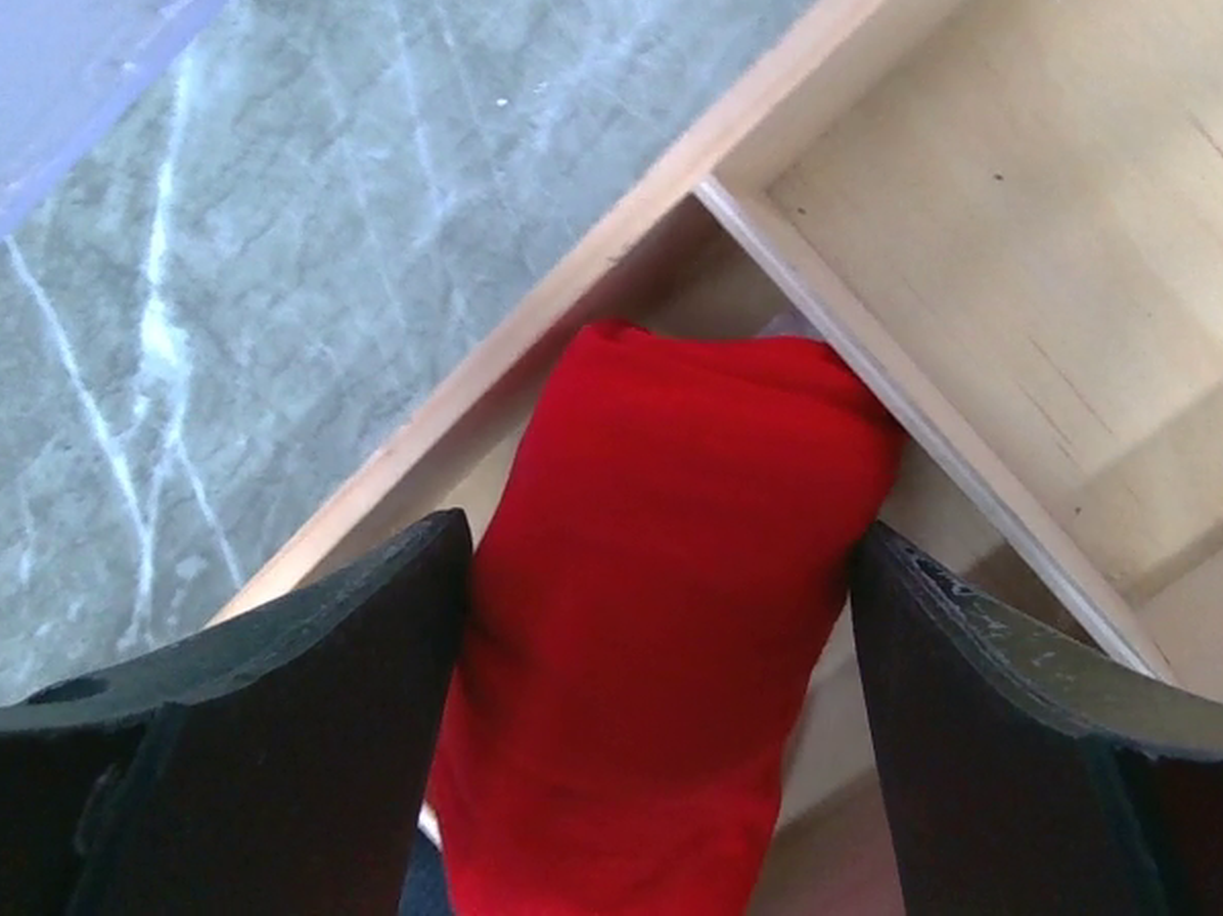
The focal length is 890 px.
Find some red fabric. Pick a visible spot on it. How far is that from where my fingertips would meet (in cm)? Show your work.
Where the fingertips would meet: pixel (658, 534), depth ≈ 14.9 cm
Red fabric: pixel (706, 456), depth ≈ 12.4 cm
Forward = object depth - fingertip depth = 12.4 - 14.9 = -2.5 cm
Right of the fingertips ≈ 0.8 cm
Down from the fingertips ≈ -1.4 cm
Straight-line distance = √(forward² + right² + down²) = √((-2.5)² + 0.8² + (-1.4)²) = 3.0 cm
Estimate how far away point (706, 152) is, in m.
0.122
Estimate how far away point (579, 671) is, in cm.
12.7
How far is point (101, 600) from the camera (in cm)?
22.2
